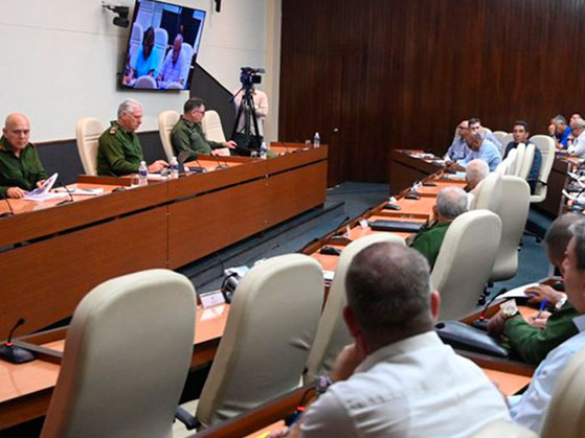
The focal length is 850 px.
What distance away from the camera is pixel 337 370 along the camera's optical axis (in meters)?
1.79

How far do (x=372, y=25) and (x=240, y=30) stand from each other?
2.36m

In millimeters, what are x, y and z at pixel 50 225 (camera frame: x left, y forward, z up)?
(1286, 4668, -35)

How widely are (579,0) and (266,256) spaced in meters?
8.58

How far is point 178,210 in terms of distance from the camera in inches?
243

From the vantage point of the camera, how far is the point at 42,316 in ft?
15.2

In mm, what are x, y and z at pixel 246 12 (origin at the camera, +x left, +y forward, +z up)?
(637, 12068, 2900)

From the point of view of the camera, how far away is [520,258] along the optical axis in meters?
7.84

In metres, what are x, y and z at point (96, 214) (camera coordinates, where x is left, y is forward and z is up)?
(1.15, 5.12, 0.02)

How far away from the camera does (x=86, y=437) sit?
2201 millimetres

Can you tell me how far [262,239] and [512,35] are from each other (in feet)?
24.3

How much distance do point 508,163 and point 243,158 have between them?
93.1 inches

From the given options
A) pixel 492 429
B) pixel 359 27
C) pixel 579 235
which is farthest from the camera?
pixel 359 27

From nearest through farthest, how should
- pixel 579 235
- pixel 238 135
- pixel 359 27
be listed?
1. pixel 579 235
2. pixel 238 135
3. pixel 359 27

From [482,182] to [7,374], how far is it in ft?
11.0

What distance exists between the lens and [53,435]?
2.13 metres

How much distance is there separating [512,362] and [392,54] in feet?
36.4

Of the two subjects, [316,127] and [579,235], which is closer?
[579,235]

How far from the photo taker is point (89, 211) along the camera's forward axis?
503 centimetres

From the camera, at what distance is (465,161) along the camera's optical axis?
30.4ft

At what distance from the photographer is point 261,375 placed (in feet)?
8.46

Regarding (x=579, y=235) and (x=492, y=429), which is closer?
(x=492, y=429)

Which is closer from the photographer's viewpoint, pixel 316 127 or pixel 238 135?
pixel 238 135
